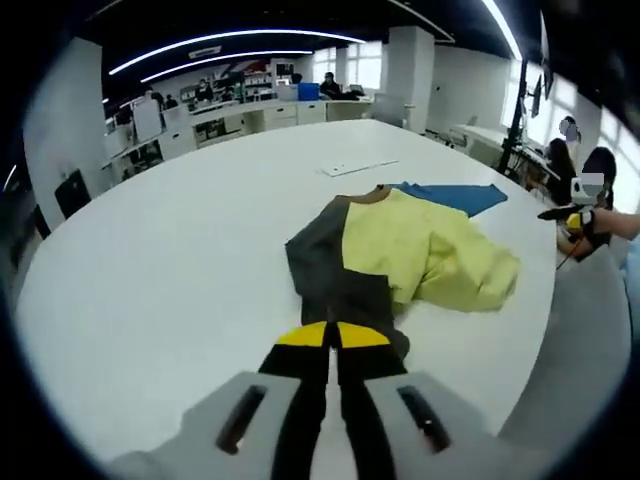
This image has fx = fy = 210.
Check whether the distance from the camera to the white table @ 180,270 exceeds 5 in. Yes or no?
Yes
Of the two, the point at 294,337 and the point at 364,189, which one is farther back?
The point at 364,189
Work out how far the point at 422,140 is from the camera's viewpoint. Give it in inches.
34.4 in
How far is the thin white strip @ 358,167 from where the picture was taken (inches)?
21.9 in
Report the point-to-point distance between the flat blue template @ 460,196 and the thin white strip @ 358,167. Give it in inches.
11.3 in
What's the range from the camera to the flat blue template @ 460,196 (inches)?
18.2 in
